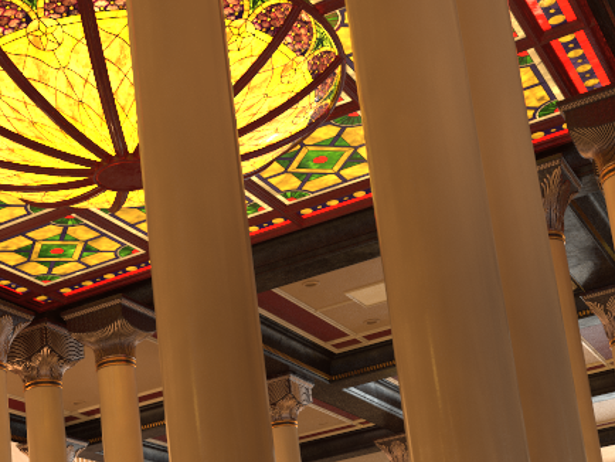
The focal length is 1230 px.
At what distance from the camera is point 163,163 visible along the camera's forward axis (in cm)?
426

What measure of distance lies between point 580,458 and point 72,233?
6.79 m

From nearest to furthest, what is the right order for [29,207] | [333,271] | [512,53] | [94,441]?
[512,53]
[29,207]
[333,271]
[94,441]

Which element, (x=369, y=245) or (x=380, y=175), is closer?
(x=380, y=175)

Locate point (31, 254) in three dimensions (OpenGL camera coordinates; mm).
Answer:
(-2366, -201, -10636)

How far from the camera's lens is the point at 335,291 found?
41.3 ft

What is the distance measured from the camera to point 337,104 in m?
9.00

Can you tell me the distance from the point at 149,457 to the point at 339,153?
8885mm

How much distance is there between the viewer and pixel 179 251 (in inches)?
162

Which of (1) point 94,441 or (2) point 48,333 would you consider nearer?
(2) point 48,333

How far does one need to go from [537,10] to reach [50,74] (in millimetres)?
3109

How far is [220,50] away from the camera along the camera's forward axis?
14.7 feet

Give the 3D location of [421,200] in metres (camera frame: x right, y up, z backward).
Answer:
(0.34, 0.08, -3.79)

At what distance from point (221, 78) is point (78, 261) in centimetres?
676

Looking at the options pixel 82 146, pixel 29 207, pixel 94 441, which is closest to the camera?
pixel 82 146

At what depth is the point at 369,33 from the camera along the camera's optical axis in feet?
13.3

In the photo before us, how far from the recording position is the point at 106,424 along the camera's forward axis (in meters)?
10.8

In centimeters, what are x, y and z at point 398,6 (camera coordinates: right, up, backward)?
(27, 68, -404)

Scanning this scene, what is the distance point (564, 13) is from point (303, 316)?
220 inches

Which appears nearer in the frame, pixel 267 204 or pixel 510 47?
pixel 510 47

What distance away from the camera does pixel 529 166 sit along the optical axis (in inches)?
185

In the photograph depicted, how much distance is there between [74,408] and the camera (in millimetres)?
15251

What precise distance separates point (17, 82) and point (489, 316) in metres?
4.46
